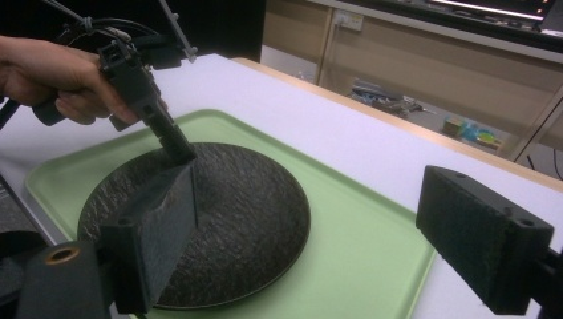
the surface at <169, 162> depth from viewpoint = 34.4 cm
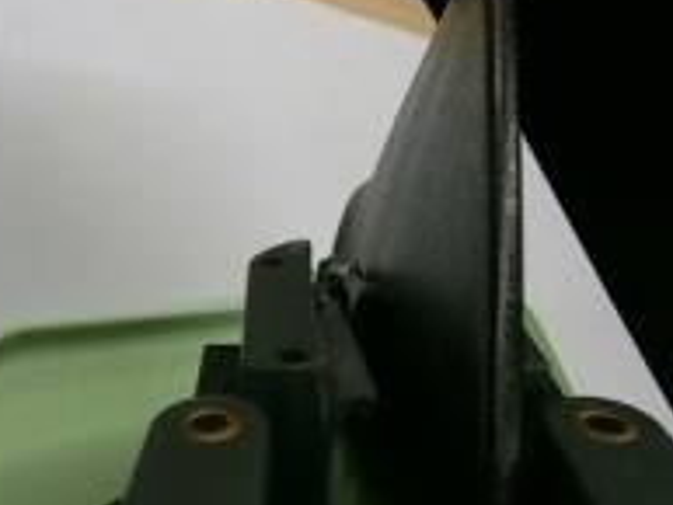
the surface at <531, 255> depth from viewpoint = 56.0 cm
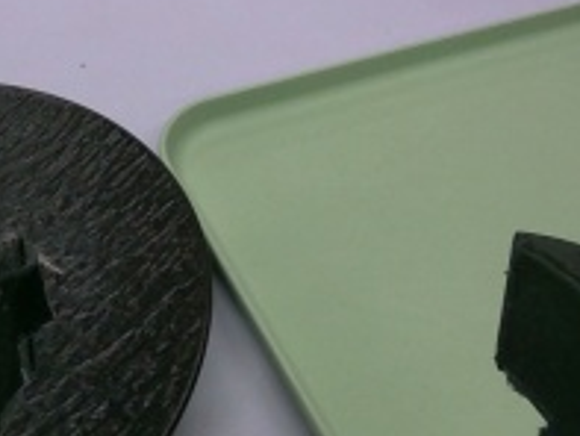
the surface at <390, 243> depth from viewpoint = 26.3 cm
